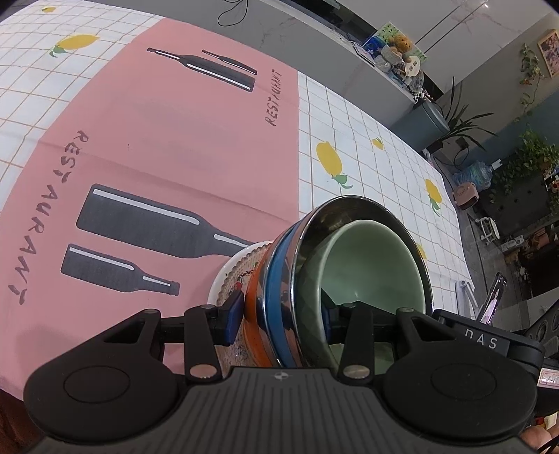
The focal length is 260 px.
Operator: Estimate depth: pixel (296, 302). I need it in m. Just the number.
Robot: 0.112
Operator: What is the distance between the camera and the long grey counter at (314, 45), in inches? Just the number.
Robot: 44.1
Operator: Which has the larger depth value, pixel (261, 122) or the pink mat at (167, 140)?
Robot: pixel (261, 122)
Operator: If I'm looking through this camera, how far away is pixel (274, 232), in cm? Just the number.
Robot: 25.8
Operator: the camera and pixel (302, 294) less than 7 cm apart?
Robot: Nope
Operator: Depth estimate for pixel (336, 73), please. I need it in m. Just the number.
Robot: 1.268
